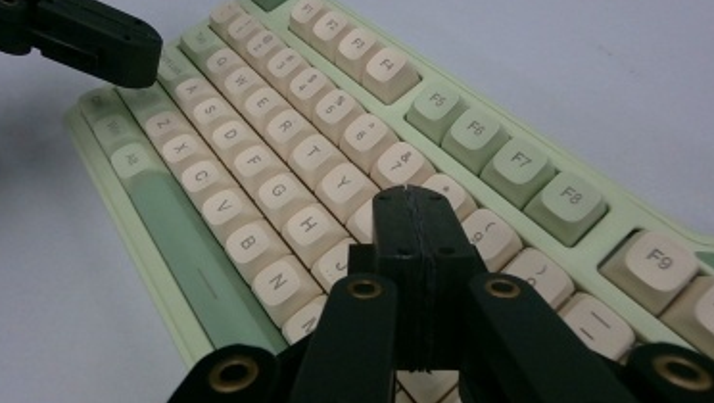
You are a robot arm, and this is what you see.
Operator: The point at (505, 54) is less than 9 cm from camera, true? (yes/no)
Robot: No
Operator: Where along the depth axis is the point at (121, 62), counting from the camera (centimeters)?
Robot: Roughly 16.2 cm
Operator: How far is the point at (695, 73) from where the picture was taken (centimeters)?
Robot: Roughly 18.4 cm
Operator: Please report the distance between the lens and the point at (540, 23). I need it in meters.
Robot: Roughly 0.219 m
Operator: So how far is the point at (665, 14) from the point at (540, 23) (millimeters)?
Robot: Roughly 62 mm
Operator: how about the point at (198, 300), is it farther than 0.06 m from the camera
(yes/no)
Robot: Yes
